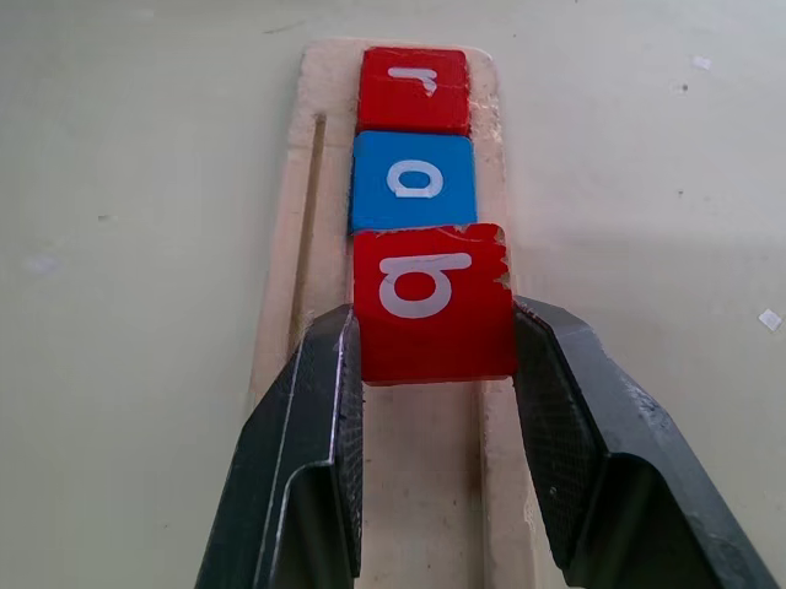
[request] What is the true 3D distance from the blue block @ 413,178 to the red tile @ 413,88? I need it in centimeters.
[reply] 2.9
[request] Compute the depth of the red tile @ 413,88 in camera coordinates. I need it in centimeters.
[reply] 12.9
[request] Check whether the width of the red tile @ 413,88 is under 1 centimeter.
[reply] No.
